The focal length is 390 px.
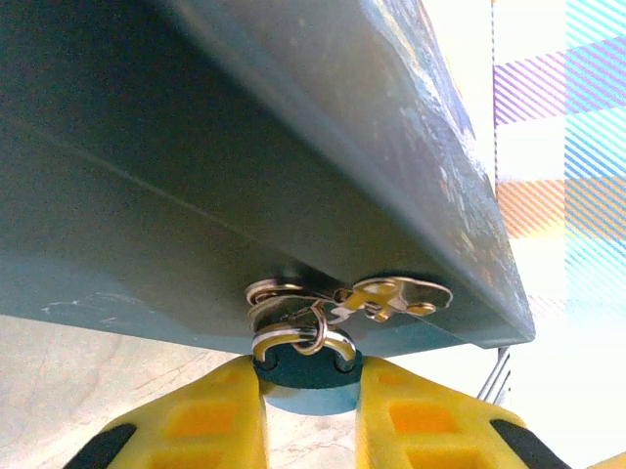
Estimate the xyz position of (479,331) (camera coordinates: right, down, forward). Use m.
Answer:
(0.044, 0.025, 0.098)

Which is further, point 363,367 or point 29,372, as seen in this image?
point 29,372

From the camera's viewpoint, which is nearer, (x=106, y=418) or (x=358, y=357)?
(x=358, y=357)

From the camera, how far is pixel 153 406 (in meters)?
0.07

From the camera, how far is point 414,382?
0.250 ft

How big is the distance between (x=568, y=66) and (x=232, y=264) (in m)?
0.63

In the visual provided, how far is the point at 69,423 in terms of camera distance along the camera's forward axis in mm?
119

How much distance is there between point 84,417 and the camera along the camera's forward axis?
122mm

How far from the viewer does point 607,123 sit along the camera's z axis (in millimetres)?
501

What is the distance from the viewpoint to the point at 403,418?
69 mm

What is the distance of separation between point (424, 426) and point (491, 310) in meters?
0.03

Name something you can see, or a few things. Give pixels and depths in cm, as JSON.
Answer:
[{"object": "tiny dark grey-blue metal padlock", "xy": [305, 371], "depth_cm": 8.4}]

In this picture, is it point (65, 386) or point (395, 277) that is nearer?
point (395, 277)

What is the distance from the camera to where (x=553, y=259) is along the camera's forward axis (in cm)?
56.5

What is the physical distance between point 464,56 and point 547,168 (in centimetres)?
24.6

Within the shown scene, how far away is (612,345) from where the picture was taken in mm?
538

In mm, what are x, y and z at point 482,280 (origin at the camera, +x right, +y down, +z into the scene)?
(35, 9, 75)
